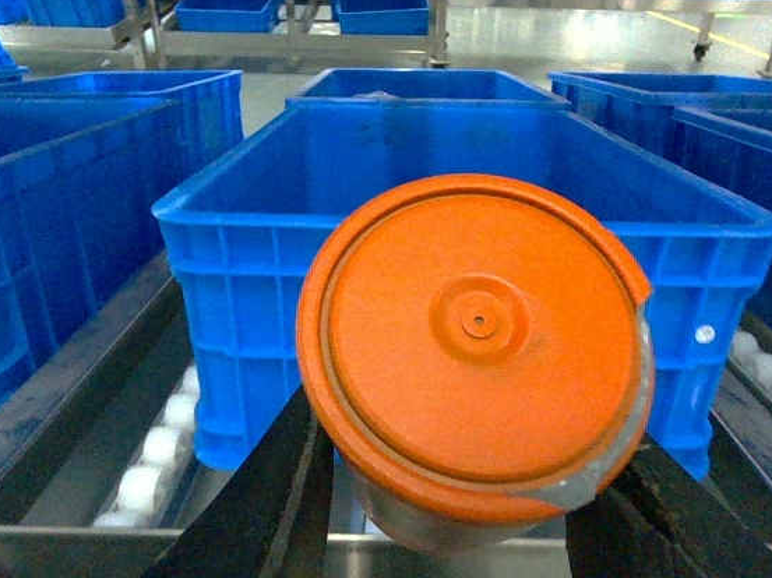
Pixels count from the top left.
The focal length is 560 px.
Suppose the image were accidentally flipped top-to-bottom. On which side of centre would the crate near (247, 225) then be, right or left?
left
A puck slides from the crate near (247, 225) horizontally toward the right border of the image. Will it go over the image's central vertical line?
yes
